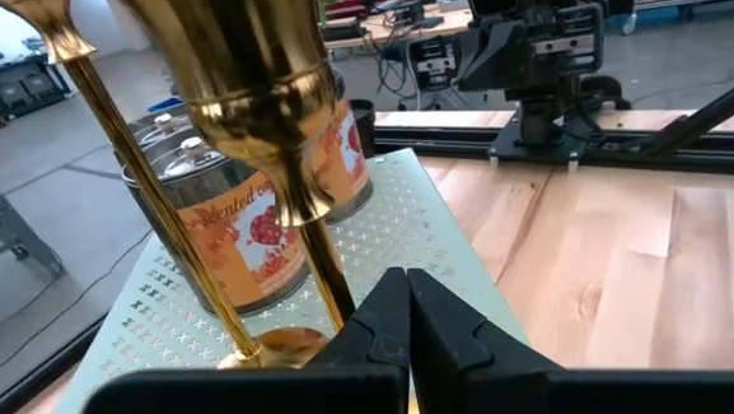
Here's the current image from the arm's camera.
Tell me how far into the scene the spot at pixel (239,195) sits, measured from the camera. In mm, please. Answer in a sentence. The spot at pixel (239,195) has a depth from the camera of 201 mm.
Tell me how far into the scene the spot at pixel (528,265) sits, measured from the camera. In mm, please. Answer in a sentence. The spot at pixel (528,265) has a depth from the camera of 425 mm.
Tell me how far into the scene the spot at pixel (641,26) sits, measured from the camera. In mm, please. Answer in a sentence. The spot at pixel (641,26) has a depth from the camera of 3815 mm.
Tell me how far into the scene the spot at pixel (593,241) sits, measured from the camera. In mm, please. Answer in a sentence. The spot at pixel (593,241) has a depth from the camera of 434 mm.
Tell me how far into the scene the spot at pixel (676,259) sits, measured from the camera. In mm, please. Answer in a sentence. The spot at pixel (676,259) has a depth from the camera of 387 mm.
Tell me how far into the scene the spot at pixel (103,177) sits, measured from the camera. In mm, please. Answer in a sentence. The spot at pixel (103,177) has a depth from the camera of 3402 mm.
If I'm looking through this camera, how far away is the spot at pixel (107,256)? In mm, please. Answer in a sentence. The spot at pixel (107,256) is at a depth of 2343 mm.
